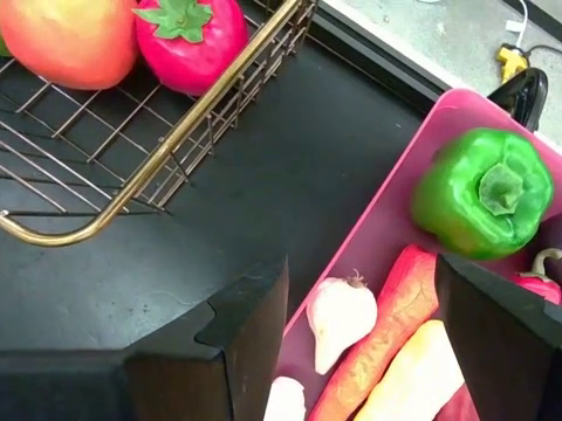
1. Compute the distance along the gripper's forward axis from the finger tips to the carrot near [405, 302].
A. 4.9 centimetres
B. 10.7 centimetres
B
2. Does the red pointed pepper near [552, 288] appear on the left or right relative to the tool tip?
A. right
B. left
A
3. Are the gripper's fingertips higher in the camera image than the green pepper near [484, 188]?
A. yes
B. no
B
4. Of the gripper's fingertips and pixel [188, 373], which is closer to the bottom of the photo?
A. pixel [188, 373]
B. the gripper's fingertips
A
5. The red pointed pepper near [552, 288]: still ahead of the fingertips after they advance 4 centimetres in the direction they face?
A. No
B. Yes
B
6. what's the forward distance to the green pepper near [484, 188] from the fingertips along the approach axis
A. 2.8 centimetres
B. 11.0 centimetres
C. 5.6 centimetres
B
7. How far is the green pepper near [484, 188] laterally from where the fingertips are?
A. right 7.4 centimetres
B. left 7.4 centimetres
A
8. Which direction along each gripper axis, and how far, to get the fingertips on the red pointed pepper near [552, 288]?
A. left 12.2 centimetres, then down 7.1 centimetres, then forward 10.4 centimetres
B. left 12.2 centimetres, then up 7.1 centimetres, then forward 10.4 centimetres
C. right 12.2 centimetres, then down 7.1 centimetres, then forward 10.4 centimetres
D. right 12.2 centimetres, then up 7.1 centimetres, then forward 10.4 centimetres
C
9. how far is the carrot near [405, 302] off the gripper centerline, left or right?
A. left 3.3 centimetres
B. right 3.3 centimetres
B
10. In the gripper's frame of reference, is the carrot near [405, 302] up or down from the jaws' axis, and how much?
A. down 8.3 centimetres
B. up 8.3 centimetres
A
